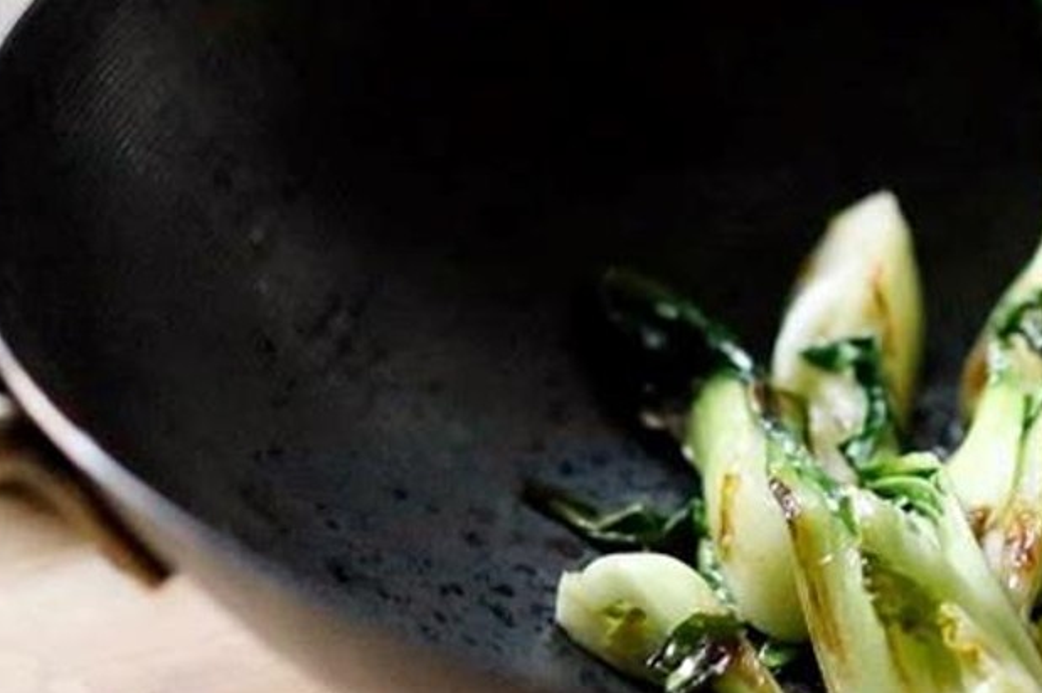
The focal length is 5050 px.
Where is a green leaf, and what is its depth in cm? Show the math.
Location: (618, 523)
Edges: (526, 502), (697, 539)
Apparent size = √((697 - 526)² + (539 - 502)²) = 175 px
Physical size ≈ 2.7 cm
Depth = focal length × physical size / apparent size = 5050 × 2.7 / 175 = 77.9 cm
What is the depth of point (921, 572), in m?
0.720
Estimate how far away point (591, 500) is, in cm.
80.3
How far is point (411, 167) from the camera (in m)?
0.836
